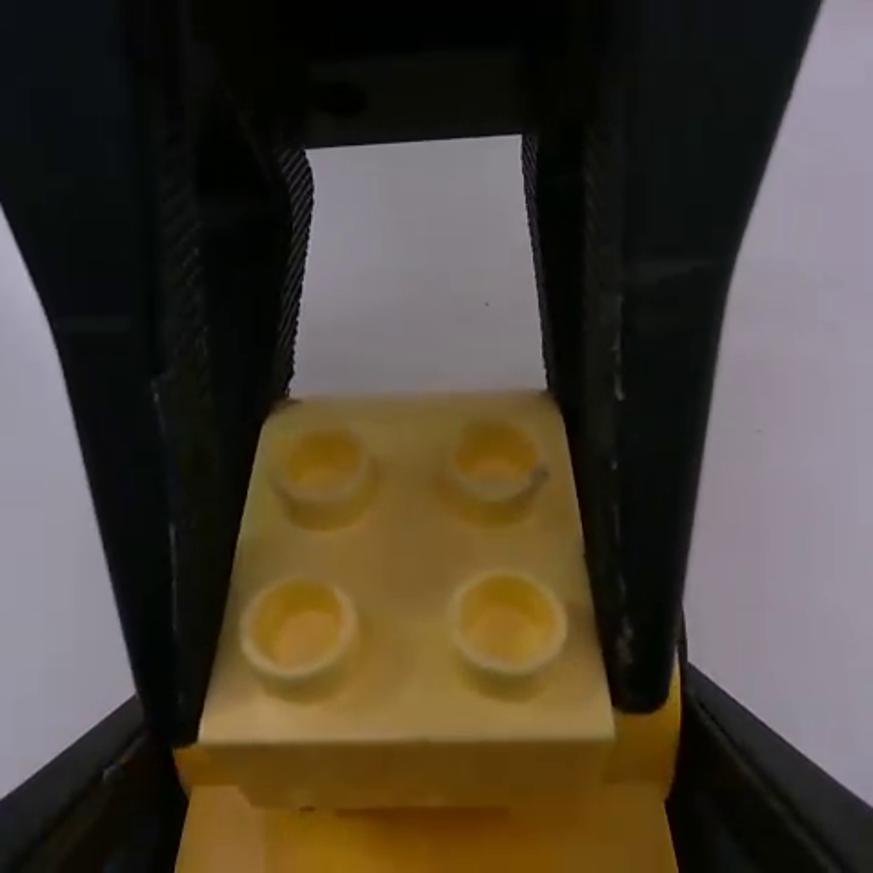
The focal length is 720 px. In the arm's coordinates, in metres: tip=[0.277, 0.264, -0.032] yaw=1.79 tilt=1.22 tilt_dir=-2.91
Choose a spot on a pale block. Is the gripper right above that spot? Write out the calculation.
Pale block: pixel (408, 562)
Going straight down, the gripper lands at: (429, 706)
Offset right in the picture: about -0.001 m
Offset up in the picture: about -0.001 m
Picture right, in the arm's axes = (cos(yaw), sin(yaw)) = (cos(1.79), sin(1.79)) = (-0.217, 0.976)
Picture up, in the arm's axes = (-sin(yaw), cos(yaw)) = (-0.976, -0.217)
Move = offset right * picture right + offset up * picture up = -0.001 * (-0.217, 0.976) + (-0.001) * (-0.976, -0.217) = (0.001, -0.001) m
Target = tip + move = (0.277, 0.264) + (0.001, -0.001) = (0.278, 0.263) m
Distance to move = sqrt(0.001^2 + (-0.001)^2) = 0.001 m
Lined up (within 0.02 m)? 0.001 < 0.02, so yes
